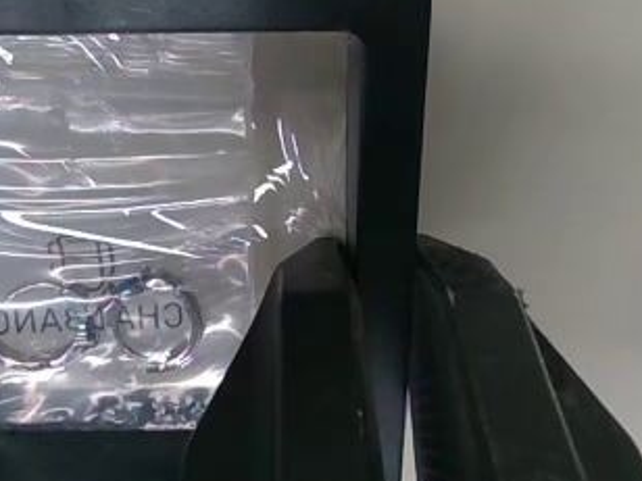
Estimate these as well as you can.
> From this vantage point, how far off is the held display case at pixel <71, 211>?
0.097m
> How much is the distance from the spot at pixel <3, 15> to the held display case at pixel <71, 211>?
0.028m
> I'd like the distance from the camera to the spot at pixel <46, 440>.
0.107m
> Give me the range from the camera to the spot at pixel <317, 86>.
0.089m
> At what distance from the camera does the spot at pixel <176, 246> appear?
0.100m
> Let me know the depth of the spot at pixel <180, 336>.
0.105m
